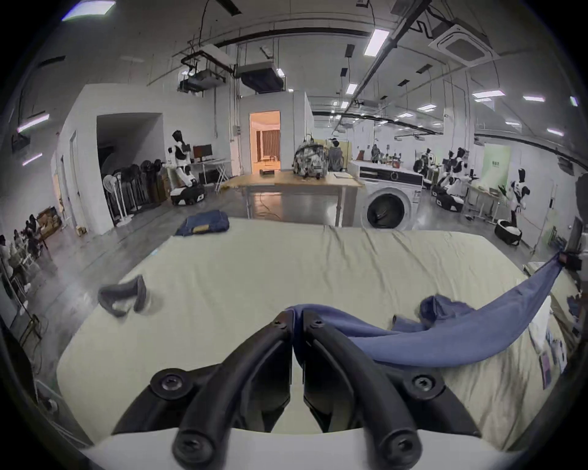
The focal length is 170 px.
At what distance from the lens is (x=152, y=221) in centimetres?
250.3

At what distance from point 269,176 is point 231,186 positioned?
1.137ft

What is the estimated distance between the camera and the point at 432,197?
4125mm

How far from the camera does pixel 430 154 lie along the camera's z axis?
4.61 meters

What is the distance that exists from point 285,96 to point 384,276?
6.50 meters

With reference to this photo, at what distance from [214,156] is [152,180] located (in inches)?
98.22

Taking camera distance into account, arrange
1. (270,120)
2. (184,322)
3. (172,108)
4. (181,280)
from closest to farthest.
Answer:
(184,322) < (181,280) < (172,108) < (270,120)

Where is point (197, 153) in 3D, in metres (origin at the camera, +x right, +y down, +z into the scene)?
(-2.776, -2.340, 4.138)

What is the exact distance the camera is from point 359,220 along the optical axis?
140.4 centimetres

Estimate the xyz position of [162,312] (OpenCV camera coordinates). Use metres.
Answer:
(-0.363, 0.212, 0.360)

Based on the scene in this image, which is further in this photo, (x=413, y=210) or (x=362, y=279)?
(x=413, y=210)

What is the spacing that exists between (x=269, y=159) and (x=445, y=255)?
6.44m

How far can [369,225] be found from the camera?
142.2 cm

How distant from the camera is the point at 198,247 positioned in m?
0.66

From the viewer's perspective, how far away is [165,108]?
9.469 ft

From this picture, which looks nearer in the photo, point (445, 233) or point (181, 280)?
point (181, 280)

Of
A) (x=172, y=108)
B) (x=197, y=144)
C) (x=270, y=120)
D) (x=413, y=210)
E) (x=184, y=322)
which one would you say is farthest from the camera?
(x=270, y=120)

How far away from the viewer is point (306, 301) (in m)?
0.45

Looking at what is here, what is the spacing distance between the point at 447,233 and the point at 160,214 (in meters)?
4.16

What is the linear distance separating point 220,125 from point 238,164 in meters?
1.56

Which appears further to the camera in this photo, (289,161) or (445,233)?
(289,161)

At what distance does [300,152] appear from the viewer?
1233 mm

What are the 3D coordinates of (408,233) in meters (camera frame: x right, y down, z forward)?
(0.612, -0.013, 0.809)
